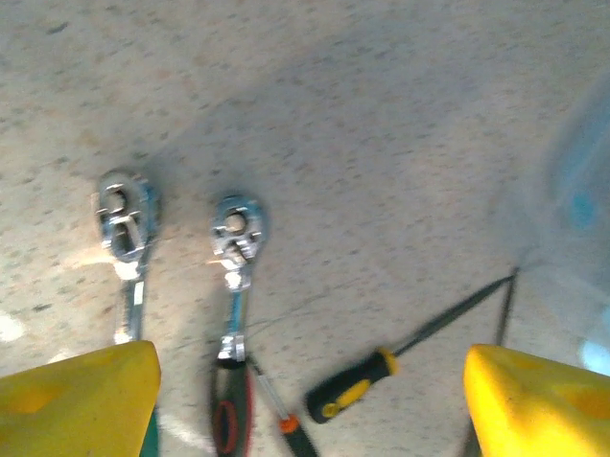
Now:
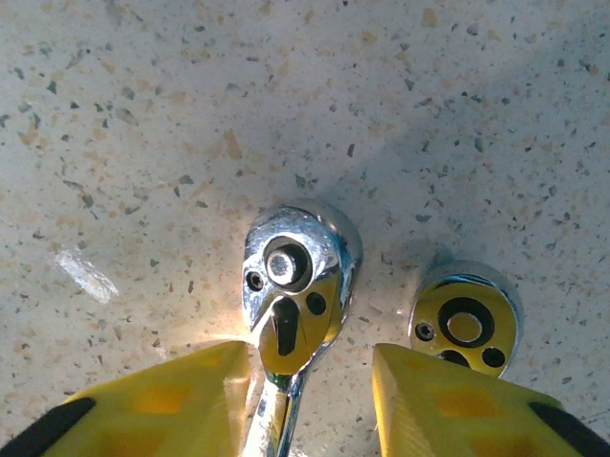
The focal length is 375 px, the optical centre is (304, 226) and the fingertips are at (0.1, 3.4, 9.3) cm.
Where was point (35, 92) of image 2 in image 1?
out of view
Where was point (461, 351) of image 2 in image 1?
[238, 237]
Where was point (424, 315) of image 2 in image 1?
[216, 224]
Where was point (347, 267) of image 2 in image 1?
[152, 200]
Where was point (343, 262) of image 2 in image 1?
[150, 197]
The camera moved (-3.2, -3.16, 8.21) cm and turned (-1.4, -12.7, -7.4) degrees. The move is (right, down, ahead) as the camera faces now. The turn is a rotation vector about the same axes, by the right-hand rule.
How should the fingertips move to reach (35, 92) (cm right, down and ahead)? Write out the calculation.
Match in image 1: out of view, so can't triangulate
Estimated depth ≈ 8.6 cm
Right of the camera = (x - centre x) * depth / focal length = (35 - 304) * 8.6 / 375 = -6.2 cm
Down from the camera = (y - centre y) * depth / focal length = (92 - 226) * 8.6 / 375 = -3.1 cm
From the fingertips = (right, down, depth) - fingertips = (-6.2, -3.1, 8.6) - (0.1, 3.4, 9.3) = (-6.3, -6.5, -0.7) cm
Between the fingers? no
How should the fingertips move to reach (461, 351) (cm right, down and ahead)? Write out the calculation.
Match in image 1: (238, 237)
Lens distortion: small
With the camera's turn undone = (238, 237) rotated by (1.4, 12.7, 7.4) degrees = (321, 225)
Shift in x = 321 - 461 = -140 px
Pixels from centre = 321 - 304 = 17 px
Depth = (focal length * move right - pixels from centre * move ahead) / shift = (375 * (-3.2) - 17 * 8.21) / (-140) = (-1200 - 139.57) / (-140) = -1339.57 / (-140) = 9.6 cm
Right of the camera = (x - centre x) * depth / focal length = (461 - 304) * 9.6 / 375 = 4.0 cm
Down from the camera = (y - centre y) * depth / focal length = (351 - 226) * 9.6 / 375 = 3.2 cm
From the fingertips = (right, down, depth) - fingertips = (4.0, 3.2, 9.6) - (0.1, 3.4, 9.3) = (3.9, -0.2, 0.3) cm
Between the fingers? maybe
